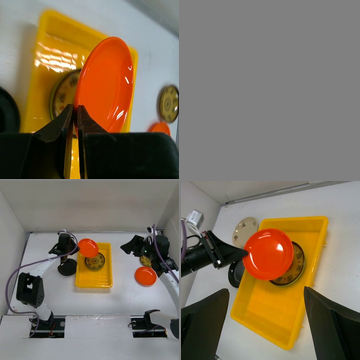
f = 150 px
Point (32, 29) and point (177, 7): which is further from the camera?
a: point (177, 7)
b: point (32, 29)
Answer: a: point (177, 7)
Point (70, 160) is how far from the camera?
a: 101 mm
b: 62 mm
Answer: a: 101 mm
I need to know which is nearer the camera, point (129, 35) or point (170, 81).
a: point (170, 81)
b: point (129, 35)
Answer: b: point (129, 35)
